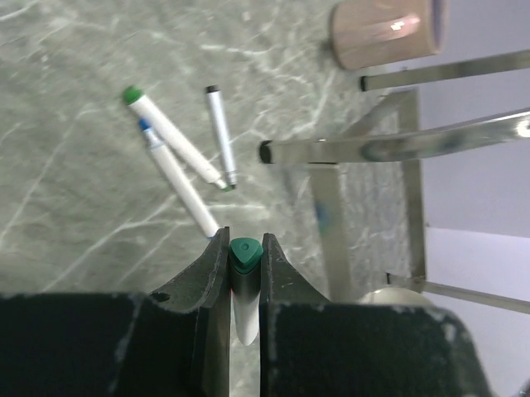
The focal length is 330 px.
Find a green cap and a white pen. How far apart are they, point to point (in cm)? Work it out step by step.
Green cap: pixel (245, 252), depth: about 11.3 cm
White pen: pixel (214, 97), depth: about 25.8 cm
Difference in the image plane: about 10.6 cm
Depth difference = 25.8 - 11.3 = 14.5 cm
Total distance = sqrt(difference in the image plane^2 + depth difference^2) = sqrt(10.6^2 + 14.5^2) = 18.0 cm
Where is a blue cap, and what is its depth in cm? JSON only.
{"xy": [144, 124], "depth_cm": 21.7}
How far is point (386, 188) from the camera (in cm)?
61.2
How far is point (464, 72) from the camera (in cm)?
40.9
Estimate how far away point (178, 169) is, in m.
0.236
